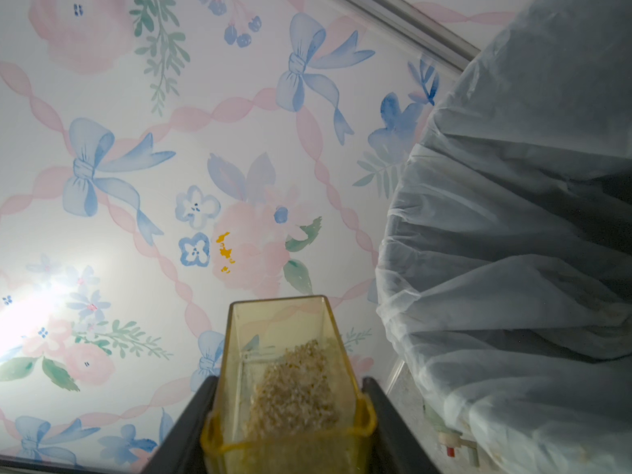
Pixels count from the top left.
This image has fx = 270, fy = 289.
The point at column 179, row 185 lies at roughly 45 centimeters from the camera.
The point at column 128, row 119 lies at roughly 41 centimeters from the camera.
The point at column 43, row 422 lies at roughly 50 centimeters from the camera.
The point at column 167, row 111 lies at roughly 42 centimeters from the camera.
